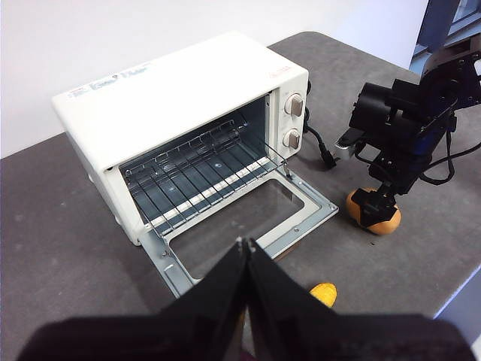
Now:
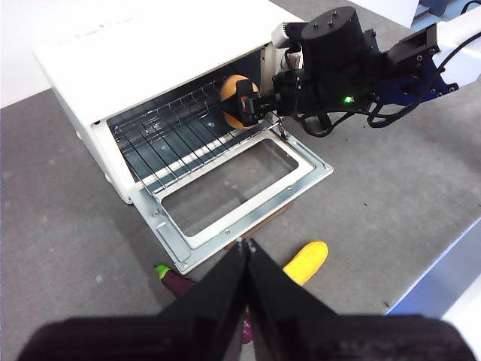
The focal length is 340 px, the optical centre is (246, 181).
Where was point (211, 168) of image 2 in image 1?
[218, 208]
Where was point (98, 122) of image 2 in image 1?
[110, 168]
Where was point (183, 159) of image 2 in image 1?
[190, 200]
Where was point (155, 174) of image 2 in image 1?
[164, 216]
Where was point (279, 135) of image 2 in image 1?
[285, 175]
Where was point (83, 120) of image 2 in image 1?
[96, 166]
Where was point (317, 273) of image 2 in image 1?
hidden
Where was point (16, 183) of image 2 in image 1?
[28, 225]
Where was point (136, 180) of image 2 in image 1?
[145, 222]
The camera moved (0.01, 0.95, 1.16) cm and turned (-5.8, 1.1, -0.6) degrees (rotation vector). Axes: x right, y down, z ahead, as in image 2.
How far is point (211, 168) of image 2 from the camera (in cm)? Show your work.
Match in image 1: (218, 208)
Lens distortion: small
With the camera's turn undone = (218, 208) rotated by (5.8, -1.1, 0.6) degrees = (211, 173)
Parallax in y = 173 - 168 = 5 px, too small to triangulate
Depth: about 57.5 cm
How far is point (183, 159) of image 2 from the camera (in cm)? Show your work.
Match in image 1: (190, 200)
Lens distortion: small
With the camera's turn undone = (190, 200) rotated by (5.8, -1.1, 0.6) degrees = (183, 165)
Parallax in y = 165 - 159 = 6 px, too small to triangulate
Depth: about 57.2 cm
